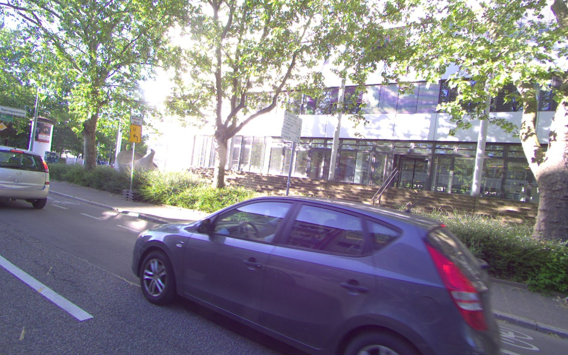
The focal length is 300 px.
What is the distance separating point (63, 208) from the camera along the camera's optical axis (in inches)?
383

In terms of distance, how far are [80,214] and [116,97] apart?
11500 mm

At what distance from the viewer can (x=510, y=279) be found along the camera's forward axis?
640 centimetres

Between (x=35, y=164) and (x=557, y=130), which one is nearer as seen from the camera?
(x=557, y=130)

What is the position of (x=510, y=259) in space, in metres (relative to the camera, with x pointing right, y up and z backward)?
(4.84, -1.68, -6.46)

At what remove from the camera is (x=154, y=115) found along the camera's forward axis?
20.1m

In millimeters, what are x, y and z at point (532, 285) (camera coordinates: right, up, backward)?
(5121, -2141, -6208)

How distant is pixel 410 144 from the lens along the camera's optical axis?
80.3ft

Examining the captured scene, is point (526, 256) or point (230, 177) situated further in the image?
point (230, 177)

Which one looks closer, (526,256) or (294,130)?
(526,256)

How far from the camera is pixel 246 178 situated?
20.5 metres

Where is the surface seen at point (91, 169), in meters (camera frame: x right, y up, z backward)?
(-10.86, 0.41, -17.22)

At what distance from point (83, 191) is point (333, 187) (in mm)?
12912

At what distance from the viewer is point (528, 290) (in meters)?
6.16

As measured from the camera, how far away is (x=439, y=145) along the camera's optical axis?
921 inches

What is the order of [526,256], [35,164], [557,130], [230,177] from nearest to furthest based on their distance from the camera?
[526,256]
[557,130]
[35,164]
[230,177]

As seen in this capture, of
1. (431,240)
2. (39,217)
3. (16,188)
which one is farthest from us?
(16,188)

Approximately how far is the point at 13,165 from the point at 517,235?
13065mm

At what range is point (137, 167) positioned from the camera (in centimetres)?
1581

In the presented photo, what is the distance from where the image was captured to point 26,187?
8260 mm

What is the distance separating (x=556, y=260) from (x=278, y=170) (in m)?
21.7

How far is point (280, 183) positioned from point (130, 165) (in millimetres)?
8388

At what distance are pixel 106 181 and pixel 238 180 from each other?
7747mm
